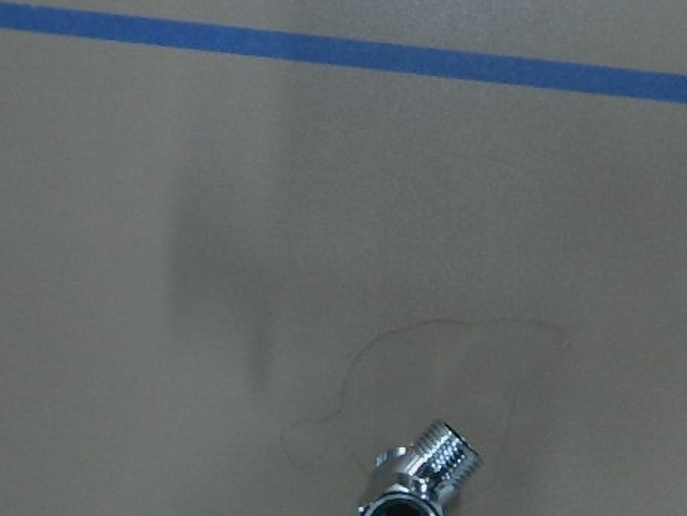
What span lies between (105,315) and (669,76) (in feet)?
0.734

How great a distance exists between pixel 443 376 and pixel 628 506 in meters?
0.080

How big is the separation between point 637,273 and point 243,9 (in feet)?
0.567

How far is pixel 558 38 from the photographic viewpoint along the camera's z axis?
247mm

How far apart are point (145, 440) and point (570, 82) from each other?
20.3 cm

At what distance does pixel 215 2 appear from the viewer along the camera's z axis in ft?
0.841

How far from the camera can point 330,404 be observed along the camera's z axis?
25.1 centimetres

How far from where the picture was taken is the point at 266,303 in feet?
0.832

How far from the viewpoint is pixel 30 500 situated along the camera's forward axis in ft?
0.850

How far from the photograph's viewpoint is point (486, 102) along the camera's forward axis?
24.9cm

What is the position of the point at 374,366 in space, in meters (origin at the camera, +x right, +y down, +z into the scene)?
(0.011, 0.039, 0.250)

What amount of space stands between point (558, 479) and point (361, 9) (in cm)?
18.5

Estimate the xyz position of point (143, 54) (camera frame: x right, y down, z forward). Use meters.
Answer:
(-0.075, -0.076, 0.258)

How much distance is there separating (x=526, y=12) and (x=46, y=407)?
0.229 m

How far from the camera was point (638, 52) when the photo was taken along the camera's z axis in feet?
0.803

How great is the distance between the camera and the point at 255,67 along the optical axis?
0.837 feet

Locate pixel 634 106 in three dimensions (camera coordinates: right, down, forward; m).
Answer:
(0.104, -0.054, 0.245)

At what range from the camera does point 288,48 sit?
0.254 m
